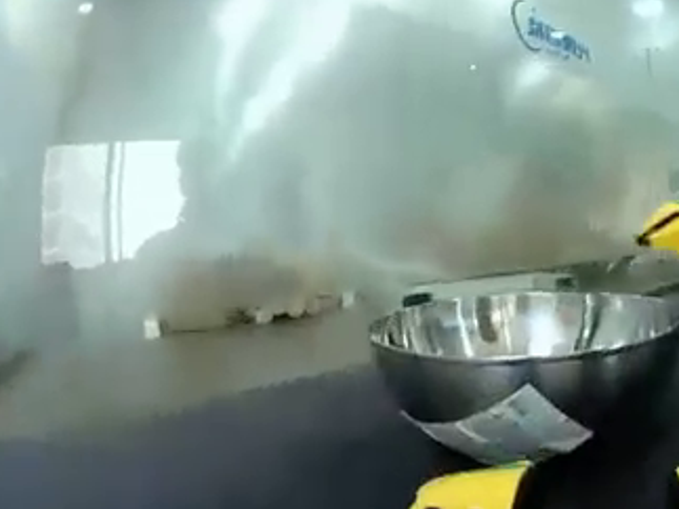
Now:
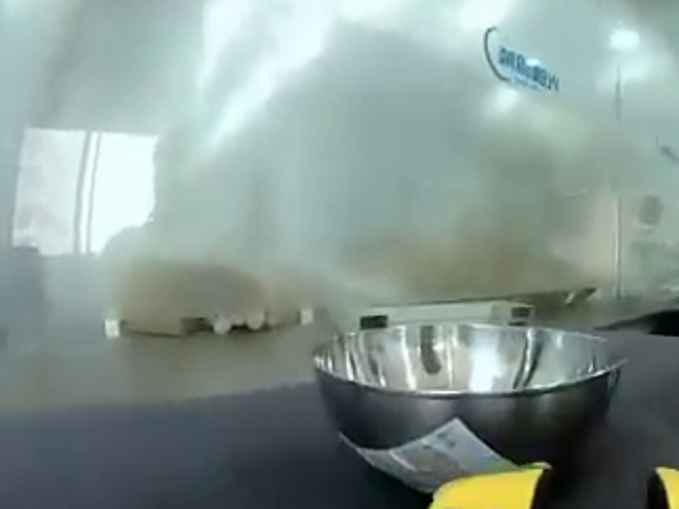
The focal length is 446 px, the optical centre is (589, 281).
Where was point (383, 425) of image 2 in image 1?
[447, 397]
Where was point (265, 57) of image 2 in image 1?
[289, 47]
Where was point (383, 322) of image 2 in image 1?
[427, 300]
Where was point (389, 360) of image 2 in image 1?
[445, 332]
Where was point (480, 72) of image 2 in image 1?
[509, 45]
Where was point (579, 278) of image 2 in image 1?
[619, 246]
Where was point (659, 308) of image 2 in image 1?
out of view
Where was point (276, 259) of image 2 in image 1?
[316, 245]
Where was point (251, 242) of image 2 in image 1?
[289, 231]
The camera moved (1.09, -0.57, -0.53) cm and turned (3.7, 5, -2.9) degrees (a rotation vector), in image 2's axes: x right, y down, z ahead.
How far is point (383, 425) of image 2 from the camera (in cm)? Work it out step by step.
In image 1: (447, 397)
Lens distortion: too large to triangulate
Depth ≈ 18.7 cm
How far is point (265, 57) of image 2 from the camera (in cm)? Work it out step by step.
In image 1: (289, 47)
Lens distortion: too large to triangulate
Depth ≈ 38.2 cm
